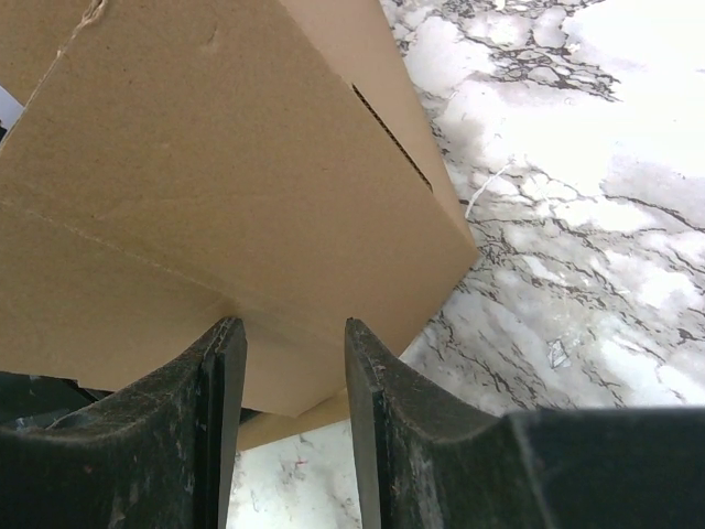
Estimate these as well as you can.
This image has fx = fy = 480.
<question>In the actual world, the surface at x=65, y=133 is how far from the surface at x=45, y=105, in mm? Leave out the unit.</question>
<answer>7</answer>
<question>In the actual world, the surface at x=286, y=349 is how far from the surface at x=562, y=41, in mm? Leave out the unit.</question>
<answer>201</answer>
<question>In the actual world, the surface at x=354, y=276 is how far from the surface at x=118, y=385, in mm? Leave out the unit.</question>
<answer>88</answer>
